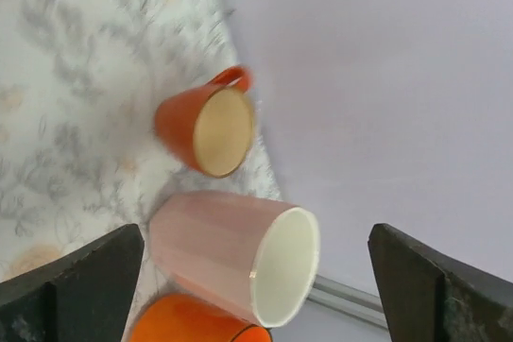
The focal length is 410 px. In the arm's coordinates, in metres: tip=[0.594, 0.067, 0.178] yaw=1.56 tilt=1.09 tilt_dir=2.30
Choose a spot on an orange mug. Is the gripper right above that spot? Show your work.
Orange mug: pixel (204, 121)
Going straight down, the gripper lands at: (35, 178)
Offset right in the image ~ 0.085 m
Offset up in the image ~ 0.029 m
Image right, in the arm's axes = (cos(yaw), sin(yaw)) = (cos(1.56), sin(1.56)) = (0.011, 1.000)
Image up, in the arm's axes = (-sin(yaw), cos(yaw)) = (-1.000, 0.011)
Move = offset right * image right + offset up * image up = 0.085 * (0.011, 1.000) + 0.029 * (-1.000, 0.011) = (-0.028, 0.085) m
Target = tip + move = (0.594, 0.067) + (-0.028, 0.085) = (0.566, 0.152) m
Distance to move = sqrt((-0.028)**2 + 0.085**2) = 0.089 m
Lined up (within 0.02 m)? 0.089 >= 0.02, so no
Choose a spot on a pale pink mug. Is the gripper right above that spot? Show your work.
Pale pink mug: pixel (234, 243)
Going straight down, the gripper lands at: (35, 178)
Offset right in the image ~ 0.068 m
Offset up in the image ~ -0.042 m
Image right, in the arm's axes = (cos(yaw), sin(yaw)) = (cos(1.56), sin(1.56)) = (0.011, 1.000)
Image up, in the arm's axes = (-sin(yaw), cos(yaw)) = (-1.000, 0.011)
Move = offset right * image right + offset up * image up = 0.068 * (0.011, 1.000) + (-0.042) * (-1.000, 0.011) = (0.043, 0.068) m
Target = tip + move = (0.594, 0.067) + (0.043, 0.068) = (0.637, 0.135) m
Distance to move = sqrt(0.043**2 + 0.068**2) = 0.080 m
Lined up (within 0.02 m)? 0.080 >= 0.02, so no
